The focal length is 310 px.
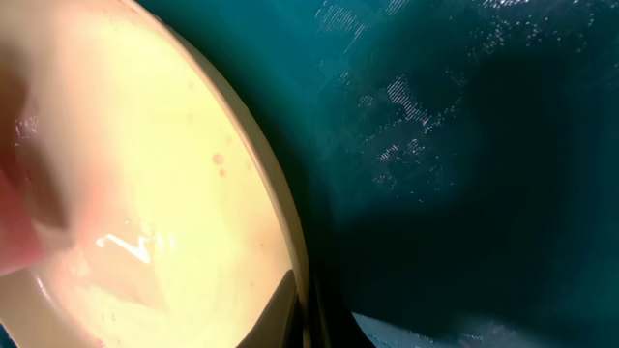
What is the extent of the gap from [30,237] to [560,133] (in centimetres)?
21.5

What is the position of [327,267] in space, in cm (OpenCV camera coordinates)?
(0.6, 2.9, 9.5)

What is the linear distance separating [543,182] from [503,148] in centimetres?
1.1

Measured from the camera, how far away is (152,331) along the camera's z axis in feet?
0.437

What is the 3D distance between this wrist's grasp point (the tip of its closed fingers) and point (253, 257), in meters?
0.019

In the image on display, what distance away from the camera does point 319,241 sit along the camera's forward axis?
0.093 meters

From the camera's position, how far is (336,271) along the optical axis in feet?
0.308

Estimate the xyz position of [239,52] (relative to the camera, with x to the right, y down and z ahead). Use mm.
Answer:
(-19, -34, 89)

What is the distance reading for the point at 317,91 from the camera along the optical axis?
82 mm

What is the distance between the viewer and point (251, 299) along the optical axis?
0.104 metres

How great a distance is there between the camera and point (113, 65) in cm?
10.2

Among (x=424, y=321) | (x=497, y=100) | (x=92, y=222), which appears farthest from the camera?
(x=92, y=222)

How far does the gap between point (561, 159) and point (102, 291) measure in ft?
0.578

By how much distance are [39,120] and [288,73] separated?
0.115 m

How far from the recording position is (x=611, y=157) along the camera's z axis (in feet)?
0.198

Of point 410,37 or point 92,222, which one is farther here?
point 92,222

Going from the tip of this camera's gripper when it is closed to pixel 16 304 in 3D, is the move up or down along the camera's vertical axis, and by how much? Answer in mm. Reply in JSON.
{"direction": "down", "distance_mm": 35}

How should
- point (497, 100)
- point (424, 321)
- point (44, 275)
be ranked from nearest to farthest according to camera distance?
point (497, 100), point (424, 321), point (44, 275)

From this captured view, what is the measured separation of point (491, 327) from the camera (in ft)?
0.259

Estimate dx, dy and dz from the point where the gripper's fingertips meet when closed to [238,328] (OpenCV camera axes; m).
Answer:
(-0.024, 0.020, 0.016)

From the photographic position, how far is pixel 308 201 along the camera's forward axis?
8.9 centimetres

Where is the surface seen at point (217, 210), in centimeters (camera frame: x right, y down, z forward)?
(-2.9, 1.2, 10.0)

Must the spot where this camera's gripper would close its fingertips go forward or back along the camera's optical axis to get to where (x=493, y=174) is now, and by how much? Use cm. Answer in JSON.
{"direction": "back", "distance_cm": 2.5}

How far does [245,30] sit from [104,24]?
1.94 inches

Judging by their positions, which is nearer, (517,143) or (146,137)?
(517,143)

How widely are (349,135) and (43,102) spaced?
125 mm

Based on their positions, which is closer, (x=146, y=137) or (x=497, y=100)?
(x=497, y=100)
